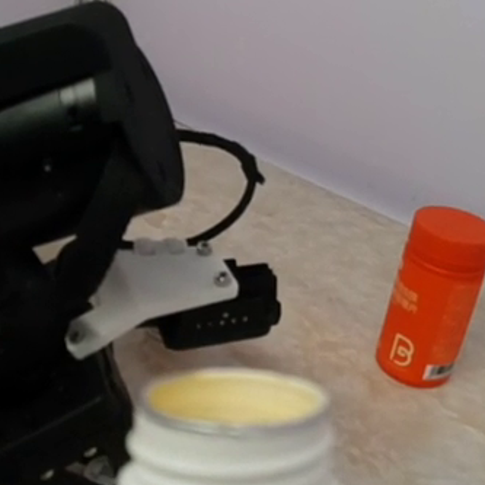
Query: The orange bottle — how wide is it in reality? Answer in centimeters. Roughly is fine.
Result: 5 centimeters
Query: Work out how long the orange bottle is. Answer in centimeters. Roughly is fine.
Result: 12 centimeters
